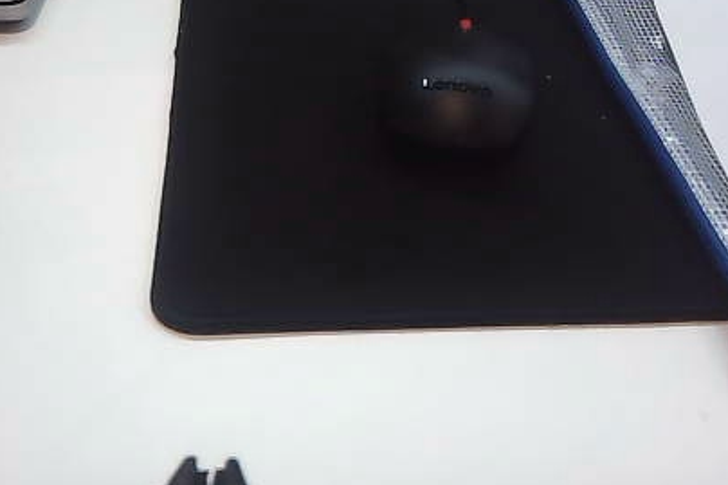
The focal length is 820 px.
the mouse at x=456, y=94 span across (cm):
6
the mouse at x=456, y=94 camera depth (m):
0.32
